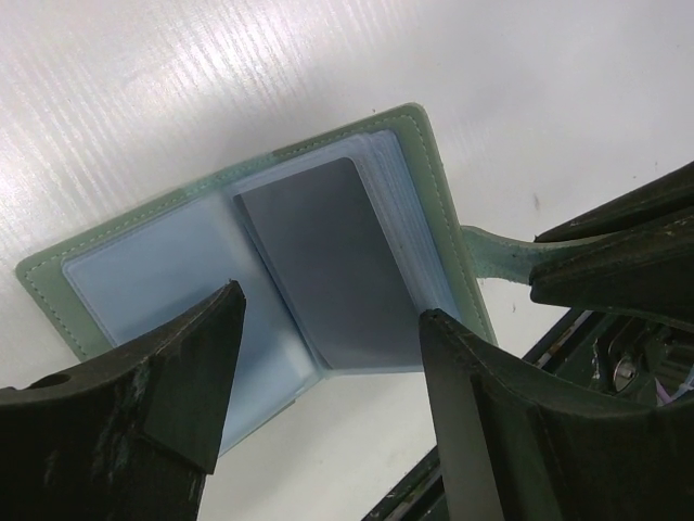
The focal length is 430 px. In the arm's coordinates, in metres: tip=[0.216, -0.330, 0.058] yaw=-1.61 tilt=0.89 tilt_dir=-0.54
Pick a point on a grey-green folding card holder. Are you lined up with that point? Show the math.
Grey-green folding card holder: at (68, 277)
Going straight down, the gripper lands at: (301, 305)
Error right in the picture ≈ -0.079 m
Error up in the picture ≈ 0.015 m
Picture right, in the arm's axes = (cos(yaw), sin(yaw)) = (cos(-1.61), sin(-1.61)) = (-0.039, -0.999)
Picture up, in the arm's axes = (-sin(yaw), cos(yaw)) = (0.999, -0.039)
Move = error right × picture right + error up × picture up = -0.079 × (-0.039, -0.999) + 0.015 × (0.999, -0.039) = (0.018, 0.078) m
Target = tip + move = (0.216, -0.330) + (0.018, 0.078) = (0.234, -0.252) m
Length of the move = √(0.018² + 0.078²) = 0.080 m
Lined up (within 0.02 m)? 0.080 ≥ 0.02, so no
